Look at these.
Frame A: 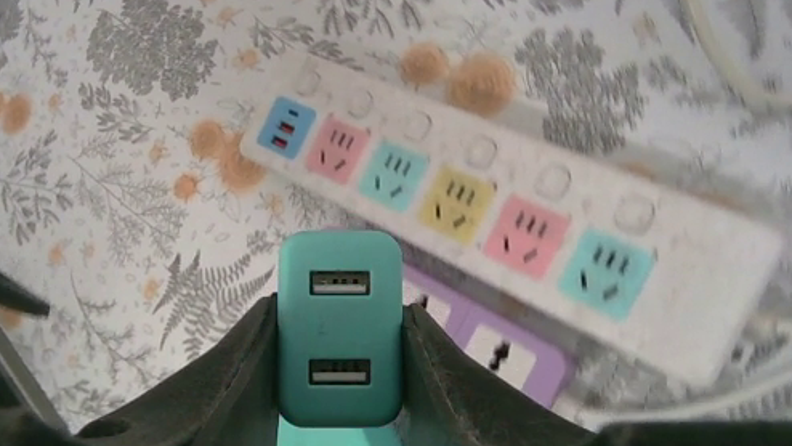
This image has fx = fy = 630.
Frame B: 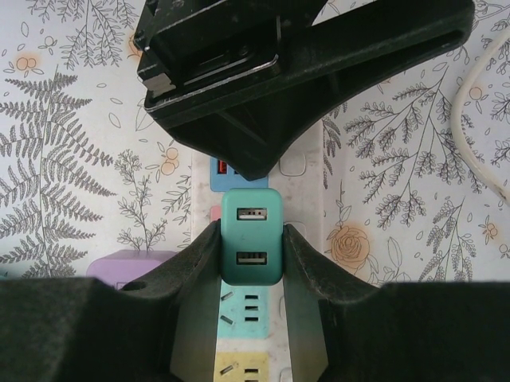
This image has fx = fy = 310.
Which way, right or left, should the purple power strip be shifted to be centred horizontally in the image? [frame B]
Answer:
right
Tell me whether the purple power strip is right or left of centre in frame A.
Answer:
right
